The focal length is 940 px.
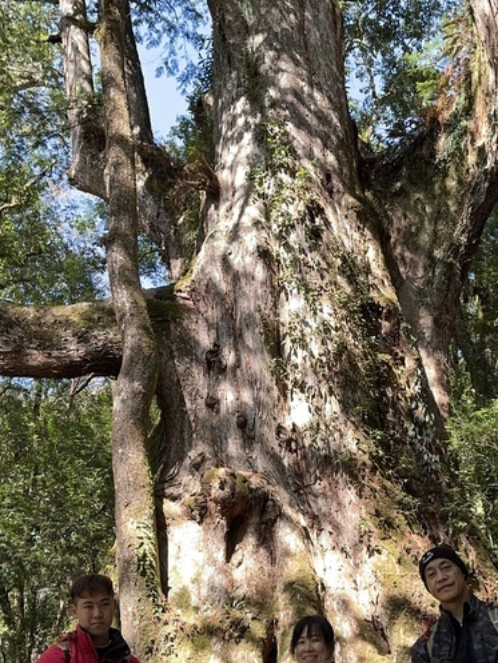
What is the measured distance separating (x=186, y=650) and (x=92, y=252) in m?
11.9

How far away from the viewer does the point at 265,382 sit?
7553mm

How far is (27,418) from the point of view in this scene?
53.5 ft

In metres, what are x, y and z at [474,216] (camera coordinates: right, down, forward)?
(2.26, -1.15, 9.38)

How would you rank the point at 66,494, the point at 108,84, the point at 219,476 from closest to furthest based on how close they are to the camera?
the point at 219,476 → the point at 108,84 → the point at 66,494

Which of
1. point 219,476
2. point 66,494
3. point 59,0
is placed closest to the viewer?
point 219,476

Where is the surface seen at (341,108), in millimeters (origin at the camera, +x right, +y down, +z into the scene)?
(920, -2207, 9410)

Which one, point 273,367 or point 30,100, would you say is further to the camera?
point 30,100

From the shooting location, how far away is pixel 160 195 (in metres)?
10.8

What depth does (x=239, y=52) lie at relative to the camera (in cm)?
952

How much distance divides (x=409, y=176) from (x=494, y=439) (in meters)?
3.38

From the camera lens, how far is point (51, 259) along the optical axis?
16252mm

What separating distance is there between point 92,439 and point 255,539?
8141 mm

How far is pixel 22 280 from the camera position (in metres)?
15.1

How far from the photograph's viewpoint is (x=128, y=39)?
983cm

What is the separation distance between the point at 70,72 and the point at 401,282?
454 centimetres

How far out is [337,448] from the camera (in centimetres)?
702

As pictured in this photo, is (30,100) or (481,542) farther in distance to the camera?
(30,100)

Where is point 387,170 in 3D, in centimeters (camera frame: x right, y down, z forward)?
(147, -170, 993)

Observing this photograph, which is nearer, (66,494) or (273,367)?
(273,367)

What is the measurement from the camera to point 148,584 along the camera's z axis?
635cm

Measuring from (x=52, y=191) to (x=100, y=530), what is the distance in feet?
21.7

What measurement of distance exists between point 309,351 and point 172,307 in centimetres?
146
